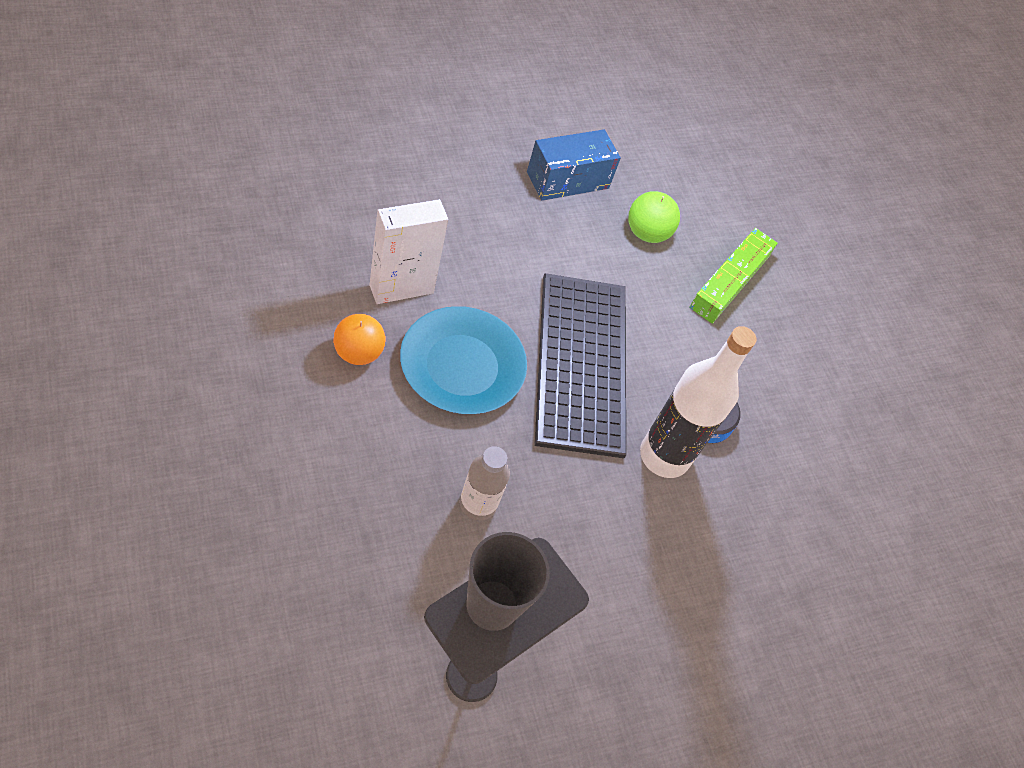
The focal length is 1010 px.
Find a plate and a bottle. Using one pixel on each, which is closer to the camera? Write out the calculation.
Plate: at (463, 360), depth ≈ 146.2 cm
Bottle: at (696, 408), depth ≈ 127.4 cm
Comparison: 127.4 < 146.2
Answer: bottle
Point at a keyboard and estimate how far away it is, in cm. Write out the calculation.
Position in the image: (582, 367)
Edge pixels: (539, 363), (625, 368)
Apparent size = √((625 − 539)² + (368 − 363)²) = 86 px
Physical size ≈ 12.9 cm
Depth = focal length × physical size / apparent size = 1010 × 12.9 / 86 = 151.5 cm
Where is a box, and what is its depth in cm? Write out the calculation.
Position in the image: (407, 250)
Edge pixels: (373, 248), (440, 255)
Apparent size = √((440 − 373)² + (255 − 248)²) = 67 px
Physical size ≈ 9.6 cm
Depth = focal length × physical size / apparent size = 1010 × 9.6 / 67 = 144.7 cm
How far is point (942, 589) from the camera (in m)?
1.413
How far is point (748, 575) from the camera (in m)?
1.369
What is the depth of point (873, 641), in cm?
135.1
